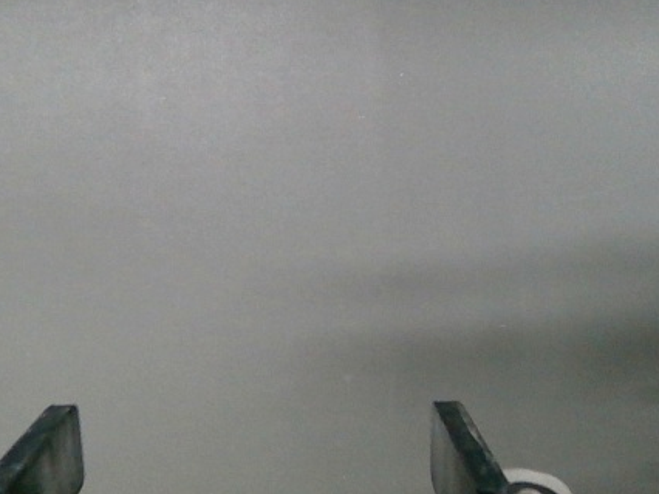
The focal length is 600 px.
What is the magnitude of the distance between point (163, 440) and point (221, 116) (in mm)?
321

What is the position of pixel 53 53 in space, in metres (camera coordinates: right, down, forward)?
(-0.252, -0.177, 0.524)

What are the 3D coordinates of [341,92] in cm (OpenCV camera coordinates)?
(1.0, -14.2, 54.4)

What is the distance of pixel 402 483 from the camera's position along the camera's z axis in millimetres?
611

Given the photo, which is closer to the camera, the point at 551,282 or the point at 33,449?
the point at 33,449

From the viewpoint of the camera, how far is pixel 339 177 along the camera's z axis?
55.7cm

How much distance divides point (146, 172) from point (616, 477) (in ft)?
1.799

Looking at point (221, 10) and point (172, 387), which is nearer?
point (221, 10)

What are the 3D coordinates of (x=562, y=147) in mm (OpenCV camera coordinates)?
(215, -92, 563)

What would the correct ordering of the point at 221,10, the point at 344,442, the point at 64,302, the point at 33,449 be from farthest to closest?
the point at 344,442
the point at 64,302
the point at 221,10
the point at 33,449

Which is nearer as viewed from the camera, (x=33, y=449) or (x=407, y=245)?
(x=33, y=449)

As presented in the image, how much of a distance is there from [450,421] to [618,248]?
0.507m

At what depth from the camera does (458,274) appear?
1.897 ft

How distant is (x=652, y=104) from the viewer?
560 millimetres

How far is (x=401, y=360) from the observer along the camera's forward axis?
590 mm

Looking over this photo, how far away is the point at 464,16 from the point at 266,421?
42.5 centimetres

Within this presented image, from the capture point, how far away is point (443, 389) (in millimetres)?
597

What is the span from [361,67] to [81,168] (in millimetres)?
275

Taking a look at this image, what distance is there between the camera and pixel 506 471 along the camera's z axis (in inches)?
24.09

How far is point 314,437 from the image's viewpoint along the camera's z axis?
23.58 inches

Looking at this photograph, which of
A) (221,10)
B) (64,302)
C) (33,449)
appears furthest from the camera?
(64,302)

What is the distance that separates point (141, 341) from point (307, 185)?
8.64 inches

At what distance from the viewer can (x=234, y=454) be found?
59.8cm
